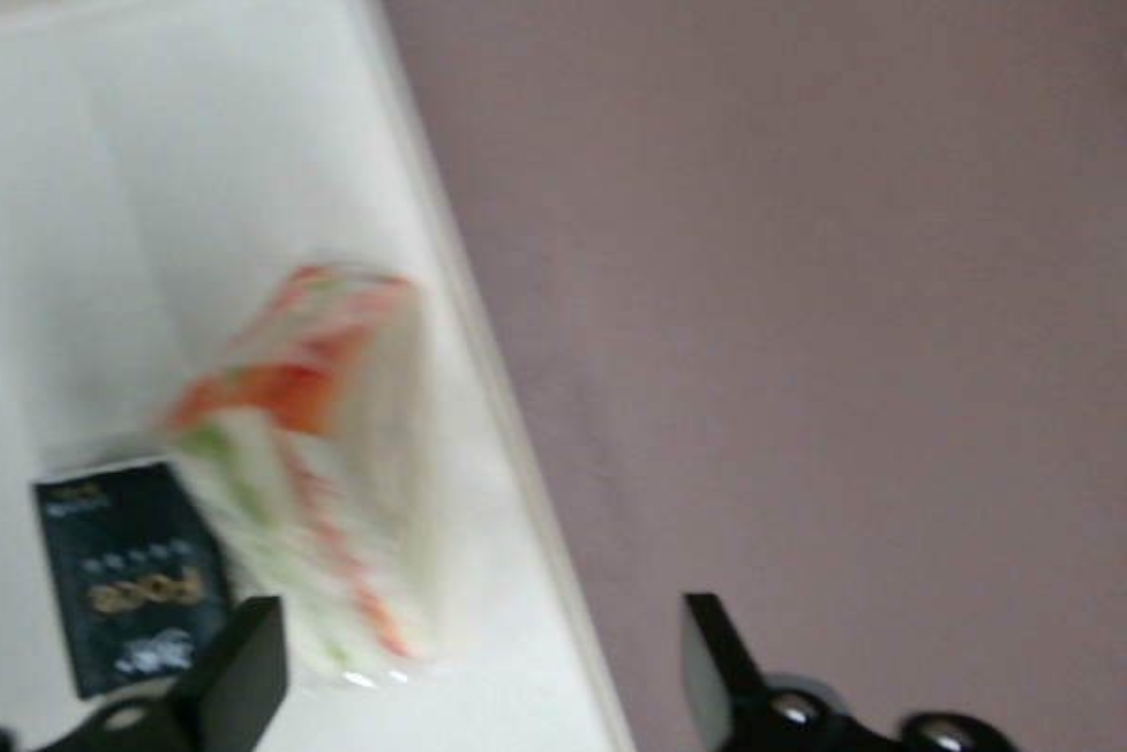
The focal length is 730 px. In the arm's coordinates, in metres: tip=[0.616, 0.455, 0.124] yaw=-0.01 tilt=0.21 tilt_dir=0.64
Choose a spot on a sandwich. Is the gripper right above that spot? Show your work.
Sandwich: at (310, 452)
Spot straight below the gripper: (458, 493)
Gap right in the picture ≈ -0.045 m
Gap up in the picture ≈ 0.028 m
Picture right, in the arm's axes = (cos(yaw), sin(yaw)) = (cos(-0.01), sin(-0.01)) = (1.000, -0.010)
Picture up, in the arm's axes = (-sin(yaw), cos(yaw)) = (0.010, 1.000)
Move = gap right · picture right + gap up · picture up = -0.045 · (1.000, -0.010) + 0.028 · (0.010, 1.000) = (-0.045, 0.028) m
New position = tip + move = (0.616, 0.455) + (-0.045, 0.028) = (0.571, 0.483) m
Distance to move = √((-0.045)² + 0.028²) = 0.053 m
Lined up (within 0.02 m)? 0.053 ≥ 0.02, so no
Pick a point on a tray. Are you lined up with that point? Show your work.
Tray: at (152, 150)
Spot straight below the gripper: (458, 493)
Gap right in the picture ≈ -0.109 m
Gap up in the picture ≈ 0.131 m
Picture right, in the arm's axes = (cos(yaw), sin(yaw)) = (cos(-0.01), sin(-0.01)) = (1.000, -0.010)
Picture up, in the arm's axes = (-sin(yaw), cos(yaw)) = (0.010, 1.000)
Move = gap right · picture right + gap up · picture up = -0.109 · (1.000, -0.010) + 0.131 · (0.010, 1.000) = (-0.108, 0.132) m
New position = tip + move = (0.616, 0.455) + (-0.108, 0.132) = (0.508, 0.587) m
Distance to move = √((-0.108)² + 0.132²) = 0.171 m
Lined up (within 0.02 m)? 0.171 ≥ 0.02, so no
